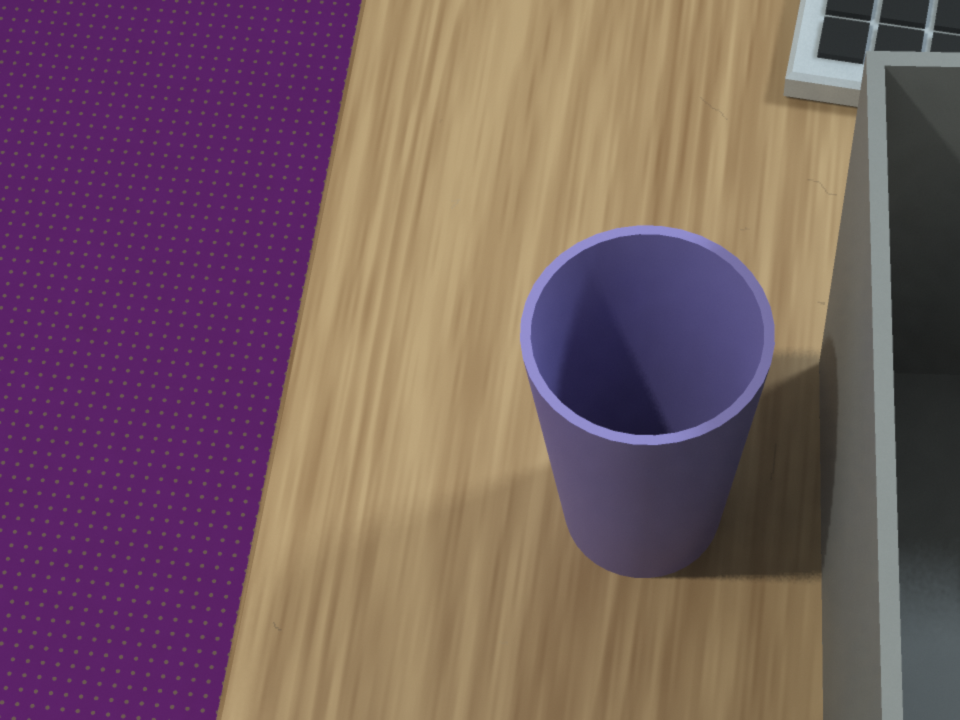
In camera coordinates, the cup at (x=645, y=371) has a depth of 761 millimetres.
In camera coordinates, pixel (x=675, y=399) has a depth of 769 millimetres.
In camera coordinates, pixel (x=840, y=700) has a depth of 684 millimetres.
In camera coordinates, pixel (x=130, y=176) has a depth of 1775 millimetres.
